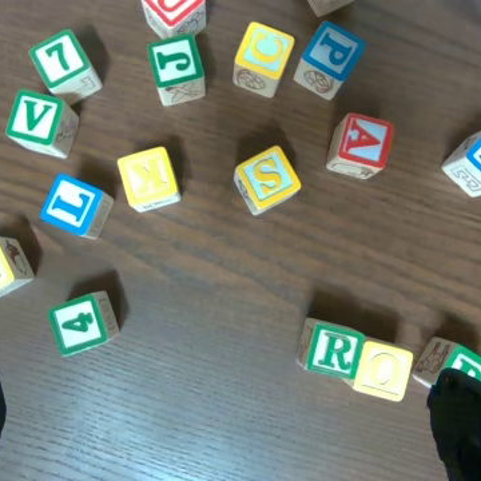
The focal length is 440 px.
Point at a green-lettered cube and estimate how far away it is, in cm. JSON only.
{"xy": [42, 128], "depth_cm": 26.2}
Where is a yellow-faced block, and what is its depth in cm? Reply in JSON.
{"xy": [386, 360], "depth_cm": 25.0}
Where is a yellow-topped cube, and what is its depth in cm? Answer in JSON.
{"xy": [267, 182], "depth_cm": 25.8}
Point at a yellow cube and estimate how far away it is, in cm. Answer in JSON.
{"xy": [146, 169], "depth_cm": 26.0}
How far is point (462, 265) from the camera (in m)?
0.28
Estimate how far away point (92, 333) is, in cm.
25.3
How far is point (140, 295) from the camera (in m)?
0.28
